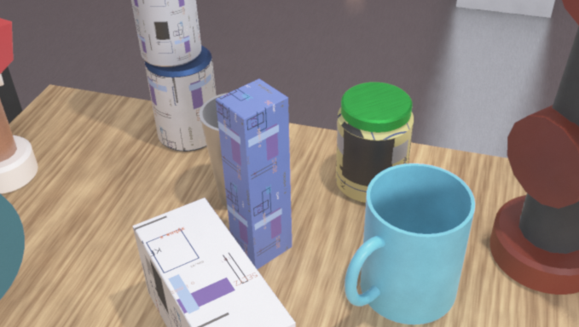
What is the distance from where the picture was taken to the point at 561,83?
1.760 ft

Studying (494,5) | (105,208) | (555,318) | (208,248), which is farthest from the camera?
(494,5)

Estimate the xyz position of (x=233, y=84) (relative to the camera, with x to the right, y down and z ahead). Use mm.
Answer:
(-198, -278, 2385)

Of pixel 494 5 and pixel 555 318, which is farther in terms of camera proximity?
pixel 494 5

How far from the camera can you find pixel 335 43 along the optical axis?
2590 mm

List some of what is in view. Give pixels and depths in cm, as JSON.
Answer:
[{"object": "can", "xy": [182, 100], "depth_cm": 74.5}, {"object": "box", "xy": [257, 169], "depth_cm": 57.8}, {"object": "mug", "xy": [408, 260], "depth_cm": 54.9}, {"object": "jar", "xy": [371, 134], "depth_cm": 66.0}]

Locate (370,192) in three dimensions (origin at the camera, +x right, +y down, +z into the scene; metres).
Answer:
(0.069, 0.025, 0.573)

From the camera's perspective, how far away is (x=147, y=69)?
0.741 meters

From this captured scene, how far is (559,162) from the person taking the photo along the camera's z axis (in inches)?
21.24

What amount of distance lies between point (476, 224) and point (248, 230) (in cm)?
24.1

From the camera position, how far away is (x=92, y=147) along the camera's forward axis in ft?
2.643

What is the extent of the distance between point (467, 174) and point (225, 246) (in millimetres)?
325

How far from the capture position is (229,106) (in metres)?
0.549

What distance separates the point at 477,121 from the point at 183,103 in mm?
1620

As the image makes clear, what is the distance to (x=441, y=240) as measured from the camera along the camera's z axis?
0.534m

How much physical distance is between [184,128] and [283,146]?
0.217 metres

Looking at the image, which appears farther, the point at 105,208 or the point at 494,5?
the point at 494,5

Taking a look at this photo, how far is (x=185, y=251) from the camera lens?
21.77 inches
